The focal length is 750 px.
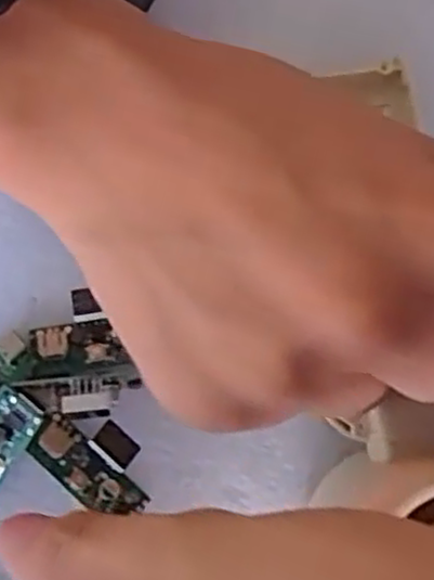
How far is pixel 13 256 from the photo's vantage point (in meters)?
0.22

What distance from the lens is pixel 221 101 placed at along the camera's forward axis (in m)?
0.16

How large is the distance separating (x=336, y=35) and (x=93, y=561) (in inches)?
6.94

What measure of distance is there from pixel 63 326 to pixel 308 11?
0.426ft

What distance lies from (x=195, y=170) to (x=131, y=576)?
3.02 inches

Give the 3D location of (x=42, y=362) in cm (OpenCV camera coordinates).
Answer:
(-5.0, 2.0, 21.2)

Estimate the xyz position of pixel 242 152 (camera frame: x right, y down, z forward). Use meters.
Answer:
(0.005, -0.028, 0.152)

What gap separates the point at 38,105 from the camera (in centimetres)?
16.2

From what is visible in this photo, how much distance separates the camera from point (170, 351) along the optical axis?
0.520ft

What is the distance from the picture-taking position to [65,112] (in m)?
0.16

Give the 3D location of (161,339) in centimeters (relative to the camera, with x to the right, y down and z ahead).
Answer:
(-1.2, 1.0, 15.9)

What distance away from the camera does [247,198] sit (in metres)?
0.15

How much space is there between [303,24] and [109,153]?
11.4cm

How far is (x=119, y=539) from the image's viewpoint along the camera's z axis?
0.494 feet

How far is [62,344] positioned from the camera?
210 mm

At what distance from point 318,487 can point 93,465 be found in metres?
0.07

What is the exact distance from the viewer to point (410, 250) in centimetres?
14.5
